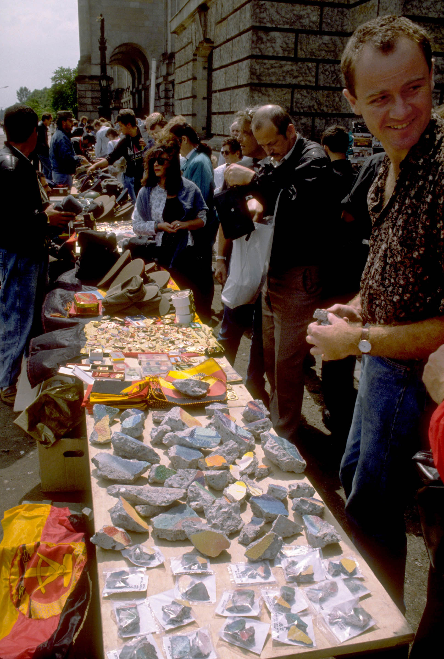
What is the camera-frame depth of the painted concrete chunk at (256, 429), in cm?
201.4
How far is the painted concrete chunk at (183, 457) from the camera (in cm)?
178.0
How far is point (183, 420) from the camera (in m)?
1.995
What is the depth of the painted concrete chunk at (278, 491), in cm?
162.9
